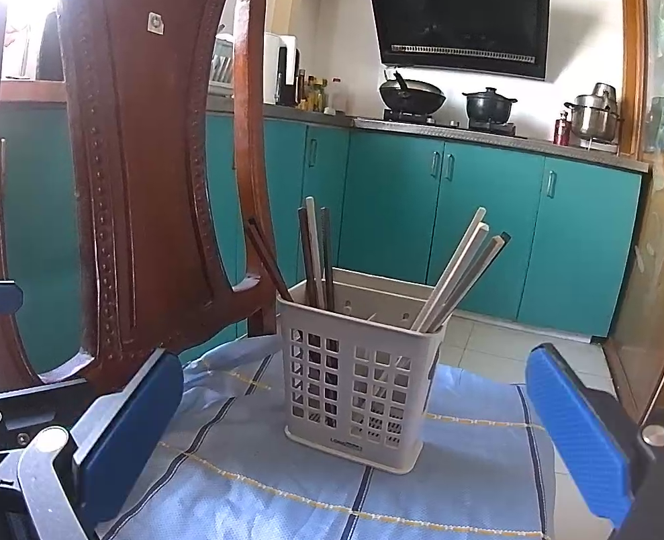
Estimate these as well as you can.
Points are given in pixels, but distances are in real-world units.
Q: what is distance between point x=205, y=377 and point x=356, y=242
Reply in plain English.
A: About 1.40 m.
Q: Is point x=205, y=377 or point x=356, y=242 the nearer one? Reply in plain English.
A: Should be point x=205, y=377.
Q: Is point x=313, y=381 set back farther from the camera than point x=344, y=73?
A: No
Q: distance point x=602, y=81 and point x=397, y=97
Reply in plain English.
A: It's about 1.07 m.
Q: Point x=602, y=81: more than 0.8 m from the lens or not?
A: Yes
Q: Which lies at the greater depth: point x=353, y=281 or point x=397, y=97? Reply in plain English.
A: Point x=397, y=97, by depth.
Q: Find the real distance, not the image one, between point x=313, y=381 and point x=353, y=281. Reply in plain English.
A: roughly 0.11 m
